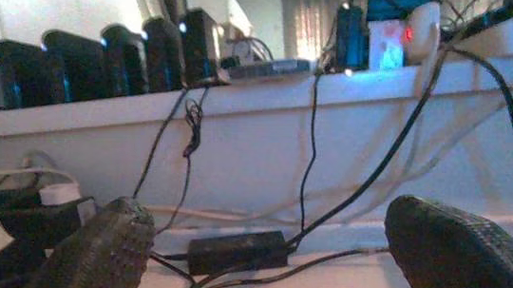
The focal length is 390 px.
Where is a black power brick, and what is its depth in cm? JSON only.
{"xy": [262, 250], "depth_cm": 50.6}
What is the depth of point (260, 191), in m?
0.531
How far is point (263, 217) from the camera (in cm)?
53.9
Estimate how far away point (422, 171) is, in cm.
48.7
